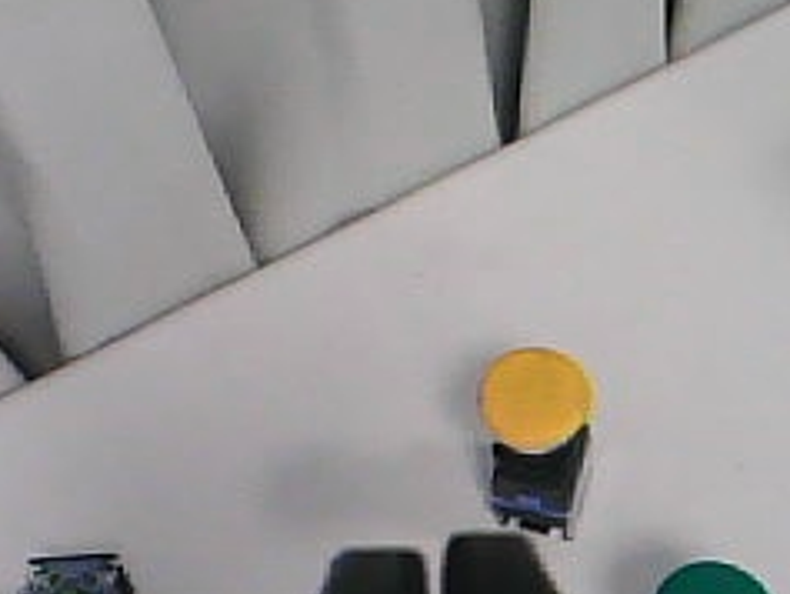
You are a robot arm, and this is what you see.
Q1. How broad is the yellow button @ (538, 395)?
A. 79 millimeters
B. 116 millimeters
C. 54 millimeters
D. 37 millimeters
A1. D

